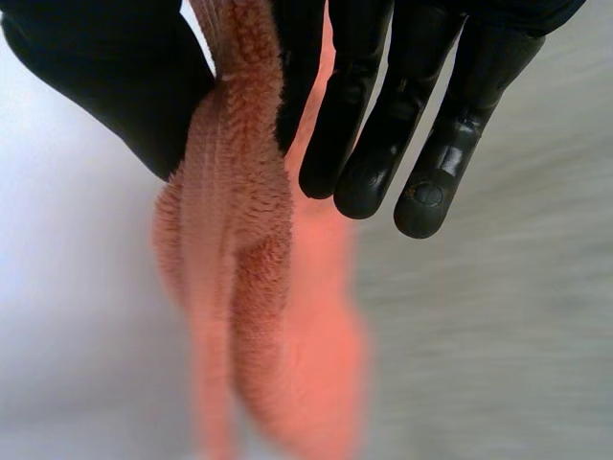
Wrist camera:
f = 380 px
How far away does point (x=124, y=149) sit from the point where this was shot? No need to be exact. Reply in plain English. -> It's about 450 mm away.
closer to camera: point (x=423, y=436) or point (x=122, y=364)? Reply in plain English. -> Point (x=122, y=364).
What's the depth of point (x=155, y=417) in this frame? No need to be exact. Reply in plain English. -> Its depth is about 360 mm.
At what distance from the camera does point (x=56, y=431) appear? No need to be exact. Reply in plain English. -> It's roughly 292 mm from the lens.
